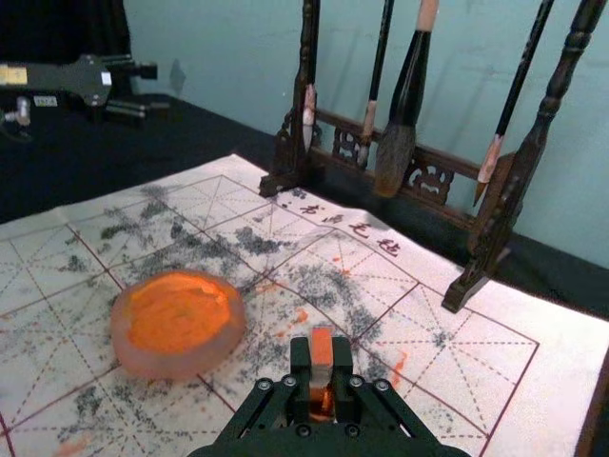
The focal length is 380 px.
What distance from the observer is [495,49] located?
0.377 m

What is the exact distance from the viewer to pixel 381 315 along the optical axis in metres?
0.298

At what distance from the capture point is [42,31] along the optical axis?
0.782m

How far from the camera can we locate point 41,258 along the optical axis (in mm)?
333

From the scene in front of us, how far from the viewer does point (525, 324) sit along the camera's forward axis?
29.6 cm

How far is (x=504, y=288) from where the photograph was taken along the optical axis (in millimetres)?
331

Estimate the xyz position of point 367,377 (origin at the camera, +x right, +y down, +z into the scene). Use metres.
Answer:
(0.044, 0.100, 0.251)

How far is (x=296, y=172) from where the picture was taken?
46.8 cm

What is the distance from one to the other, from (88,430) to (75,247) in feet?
0.638

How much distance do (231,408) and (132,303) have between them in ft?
0.367

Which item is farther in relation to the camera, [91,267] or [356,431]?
[91,267]

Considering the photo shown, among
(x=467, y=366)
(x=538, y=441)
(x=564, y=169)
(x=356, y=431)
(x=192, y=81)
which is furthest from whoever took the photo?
(x=192, y=81)

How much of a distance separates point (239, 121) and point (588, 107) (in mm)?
525

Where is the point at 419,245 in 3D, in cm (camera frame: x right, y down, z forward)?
(11.9, 1.7, 38.2)

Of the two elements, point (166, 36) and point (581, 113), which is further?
point (166, 36)

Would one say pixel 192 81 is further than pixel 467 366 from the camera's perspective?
Yes

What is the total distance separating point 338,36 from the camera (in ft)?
1.633

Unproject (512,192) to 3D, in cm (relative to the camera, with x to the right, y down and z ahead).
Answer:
(15.7, -2.7, 27.8)

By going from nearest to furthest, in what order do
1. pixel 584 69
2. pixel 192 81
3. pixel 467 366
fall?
1. pixel 467 366
2. pixel 584 69
3. pixel 192 81

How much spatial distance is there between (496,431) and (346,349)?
0.144 metres

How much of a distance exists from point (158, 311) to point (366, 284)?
0.559 feet

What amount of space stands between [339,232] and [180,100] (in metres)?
0.574

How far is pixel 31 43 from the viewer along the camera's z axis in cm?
77.8
